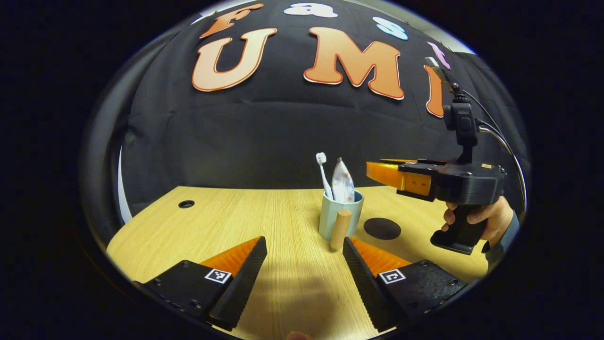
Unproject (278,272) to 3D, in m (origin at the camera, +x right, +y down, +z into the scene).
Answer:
(-0.039, 0.190, 0.199)

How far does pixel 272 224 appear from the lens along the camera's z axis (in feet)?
1.120

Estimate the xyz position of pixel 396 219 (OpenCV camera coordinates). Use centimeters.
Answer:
(26.0, 14.6, 33.9)

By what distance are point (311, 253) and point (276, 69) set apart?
22.28 inches

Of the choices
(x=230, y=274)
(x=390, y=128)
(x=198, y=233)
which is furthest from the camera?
(x=390, y=128)

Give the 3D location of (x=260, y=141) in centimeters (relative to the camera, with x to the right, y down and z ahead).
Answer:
(-13.3, -11.5, 46.6)

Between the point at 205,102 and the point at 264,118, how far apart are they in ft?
0.783

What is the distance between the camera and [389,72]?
361mm

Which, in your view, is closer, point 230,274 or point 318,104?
point 230,274

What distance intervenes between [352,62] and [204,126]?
56.9 centimetres

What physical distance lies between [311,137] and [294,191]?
0.220 metres

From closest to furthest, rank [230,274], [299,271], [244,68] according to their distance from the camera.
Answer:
[230,274] < [299,271] < [244,68]

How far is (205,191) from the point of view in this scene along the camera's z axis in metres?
0.490

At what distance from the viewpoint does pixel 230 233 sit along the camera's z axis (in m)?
0.292

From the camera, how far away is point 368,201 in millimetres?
447

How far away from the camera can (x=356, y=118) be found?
1.481 feet

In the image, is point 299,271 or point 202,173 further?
point 202,173

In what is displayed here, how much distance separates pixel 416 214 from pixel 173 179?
3.094 ft

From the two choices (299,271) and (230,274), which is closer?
(230,274)

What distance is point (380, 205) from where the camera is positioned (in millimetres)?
425

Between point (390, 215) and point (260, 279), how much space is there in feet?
1.228

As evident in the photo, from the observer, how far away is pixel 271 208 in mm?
419

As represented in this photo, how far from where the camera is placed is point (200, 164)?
483 millimetres
